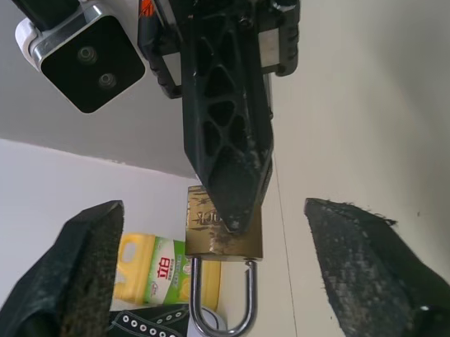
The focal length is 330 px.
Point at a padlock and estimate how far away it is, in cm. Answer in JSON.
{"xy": [208, 238], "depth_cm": 10.6}
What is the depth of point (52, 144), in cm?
80.9
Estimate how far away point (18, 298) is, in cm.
6.1
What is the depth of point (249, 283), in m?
0.112
